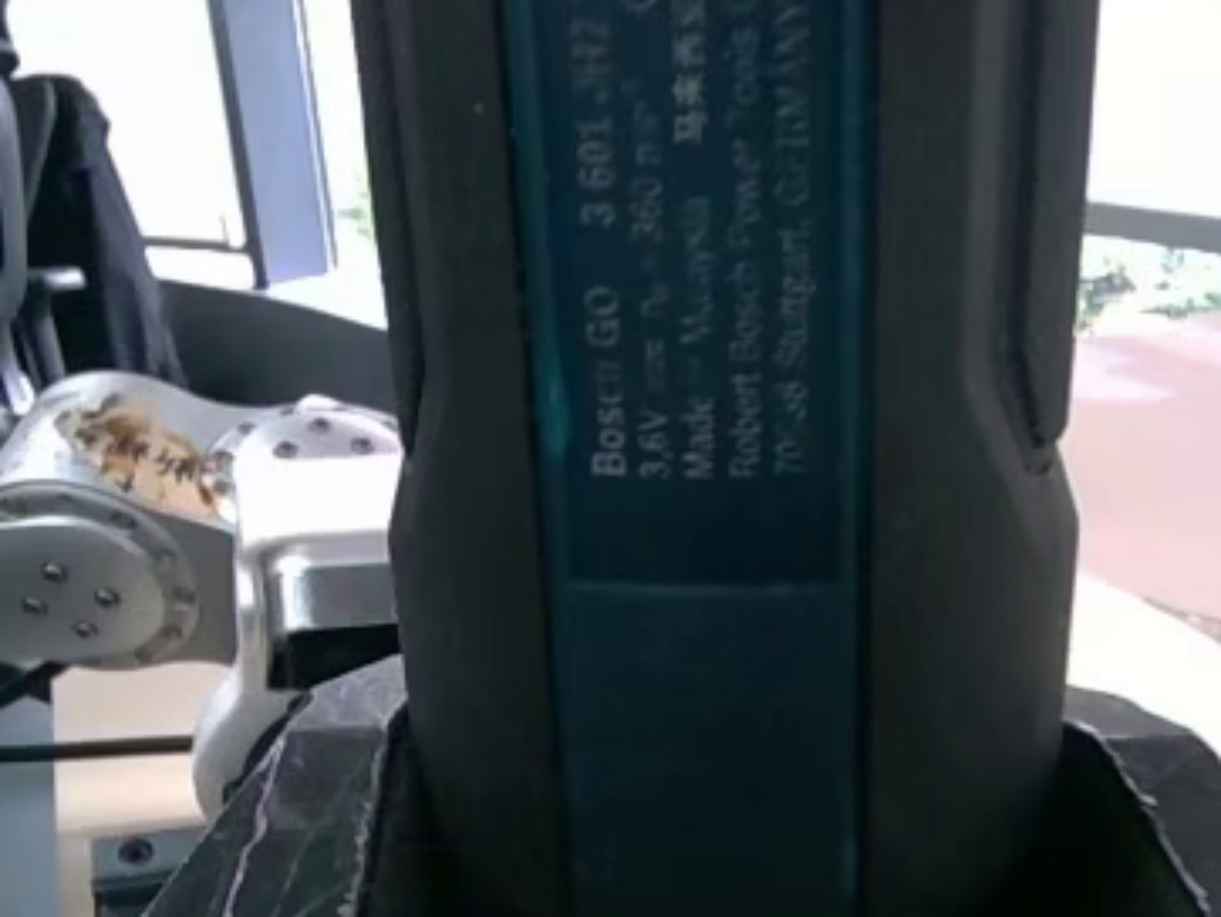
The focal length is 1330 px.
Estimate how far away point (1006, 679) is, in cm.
6.6
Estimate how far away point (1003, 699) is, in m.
0.066
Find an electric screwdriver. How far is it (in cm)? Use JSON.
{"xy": [730, 21], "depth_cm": 5.6}
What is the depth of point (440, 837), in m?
0.075
